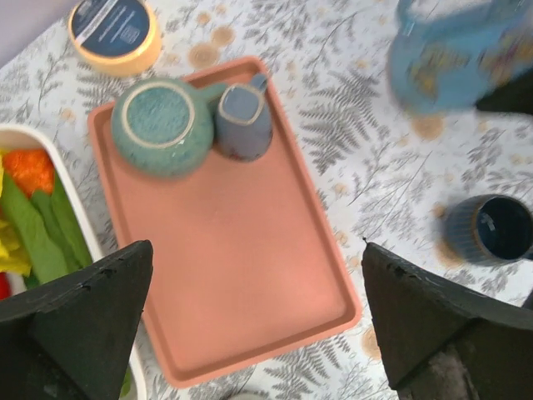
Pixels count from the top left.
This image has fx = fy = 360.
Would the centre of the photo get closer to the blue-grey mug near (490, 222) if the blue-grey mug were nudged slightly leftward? Yes
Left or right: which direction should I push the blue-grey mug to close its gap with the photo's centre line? Left
